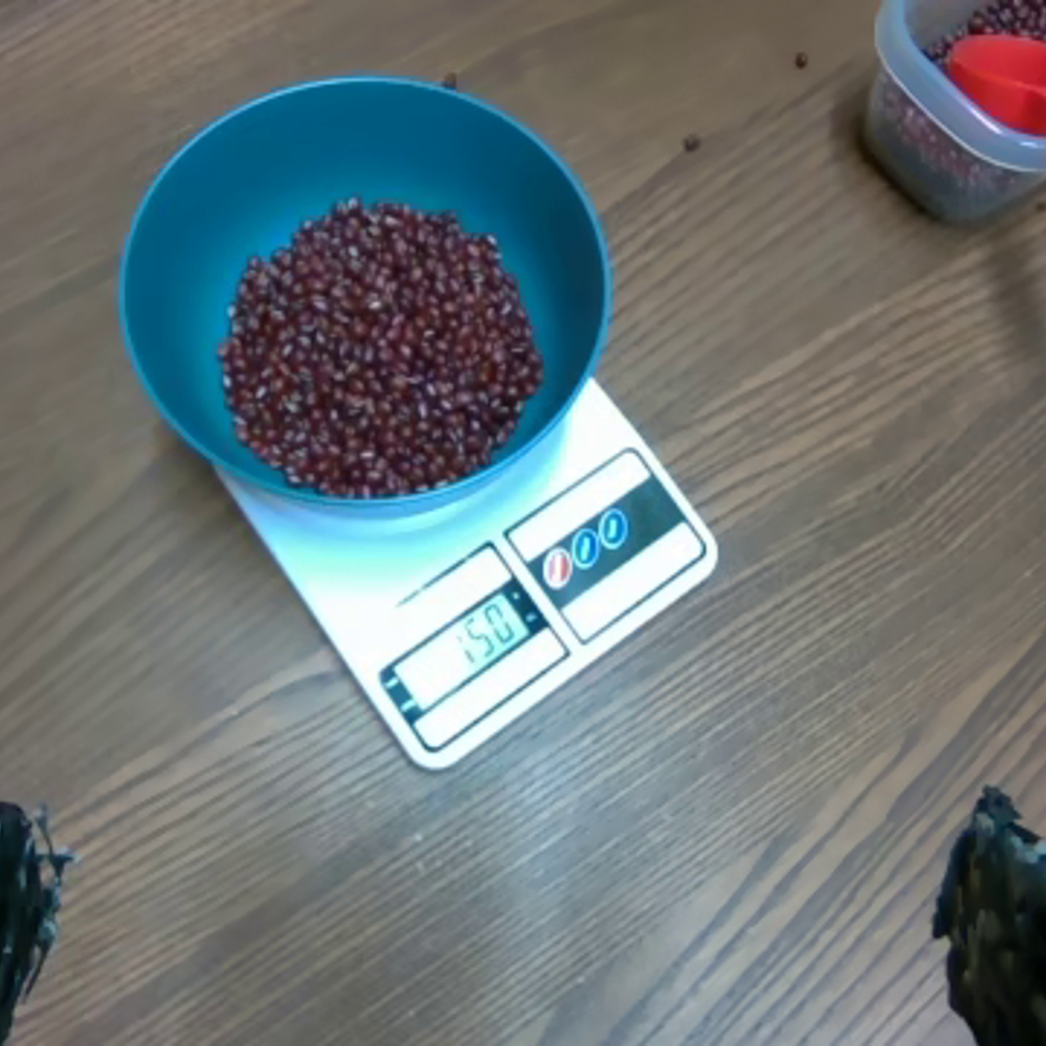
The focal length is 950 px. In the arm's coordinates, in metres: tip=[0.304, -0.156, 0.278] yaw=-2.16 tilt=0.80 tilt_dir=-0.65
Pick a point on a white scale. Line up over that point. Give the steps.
White scale: at (475, 597)
Where the gripper would land: (451, 860)
Gap right in the image: about 0.006 m
Gap up in the image: about 0.099 m
Image right, in the arm's axes = (cos(yaw), sin(yaw)) = (cos(-2.16), sin(-2.16)) = (-0.556, -0.831)
Image up, in the arm's axes = (-sin(yaw), cos(yaw)) = (0.831, -0.556)
Move = gap right * image right + gap up * image up = 0.006 * (-0.556, -0.831) + 0.099 * (0.831, -0.556) = (0.079, -0.060) m
Target = tip + move = (0.304, -0.156) + (0.079, -0.060) = (0.383, -0.216) m
Distance to move = sqrt(0.079^2 + (-0.060)^2) = 0.099 m
Lined up before moving (within 0.02 m)? 0.099 >= 0.02, so no
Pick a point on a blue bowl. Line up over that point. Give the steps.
Blue bowl: at (382, 140)
Where the gripper would land: (451, 860)
Gap right in the image: about -0.037 m
Gap up in the image: about 0.265 m
Image right, in the arm's axes = (cos(yaw), sin(yaw)) = (cos(-2.16), sin(-2.16)) = (-0.556, -0.831)
Image up, in the arm's axes = (-sin(yaw), cos(yaw)) = (0.831, -0.556)
Move = gap right * image right + gap up * image up = -0.037 * (-0.556, -0.831) + 0.265 * (0.831, -0.556) = (0.241, -0.117) m
Target = tip + move = (0.304, -0.156) + (0.241, -0.117) = (0.545, -0.273) m
Distance to move = sqrt(0.241^2 + (-0.117)^2) = 0.268 m
Lined up before moving (within 0.02 m)? 0.268 >= 0.02, so no
